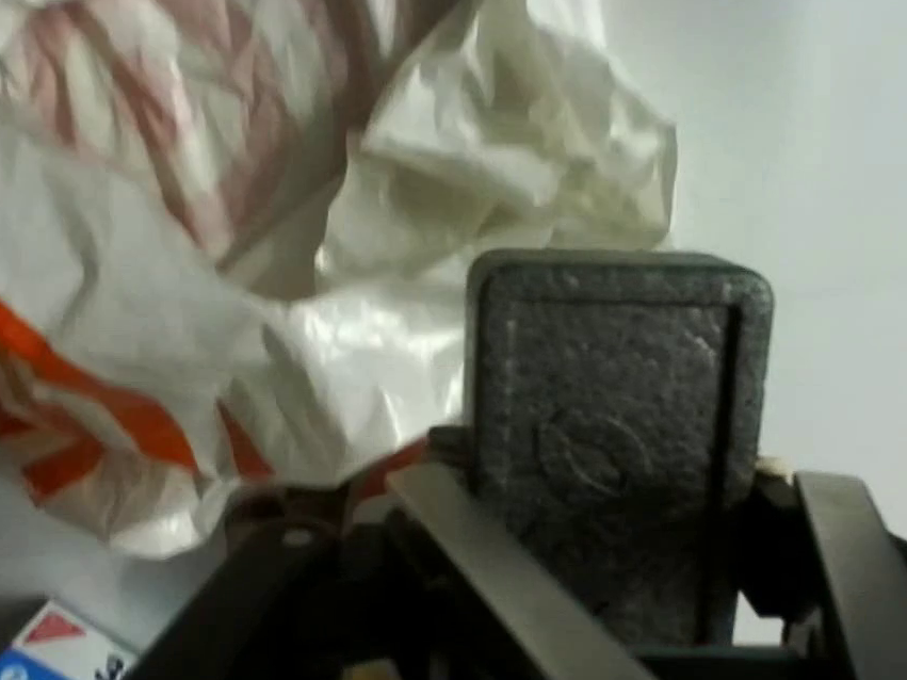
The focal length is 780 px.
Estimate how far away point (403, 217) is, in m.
0.34
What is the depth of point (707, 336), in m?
0.12
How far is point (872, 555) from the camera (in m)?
0.10
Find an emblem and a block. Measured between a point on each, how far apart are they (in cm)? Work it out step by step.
Emblem: pixel (594, 452), depth ≈ 12.4 cm
Block: pixel (620, 365), depth ≈ 12.2 cm
Offset across the image ≈ 1.4 cm
Depth offset = 12.4 - 12.2 = 0.2 cm
Straight-line distance = √(offset across the image² + depth offset²) = √(1.4² + 0.2²) = 1.4 cm
